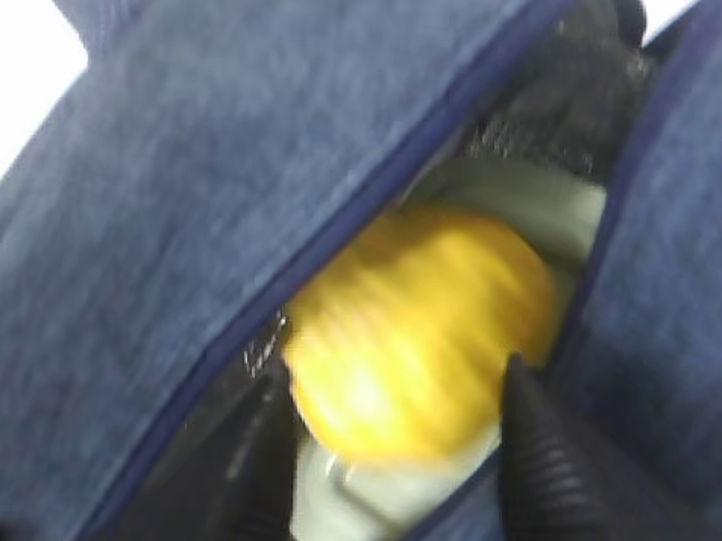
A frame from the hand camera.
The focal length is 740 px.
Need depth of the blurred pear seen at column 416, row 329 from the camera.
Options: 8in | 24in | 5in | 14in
5in

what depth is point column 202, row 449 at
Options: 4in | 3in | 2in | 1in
4in

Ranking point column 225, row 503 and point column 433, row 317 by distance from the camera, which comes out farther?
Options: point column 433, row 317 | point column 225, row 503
point column 433, row 317

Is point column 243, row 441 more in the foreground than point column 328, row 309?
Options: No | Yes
Yes

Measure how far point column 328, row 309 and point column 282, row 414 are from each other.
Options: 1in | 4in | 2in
1in

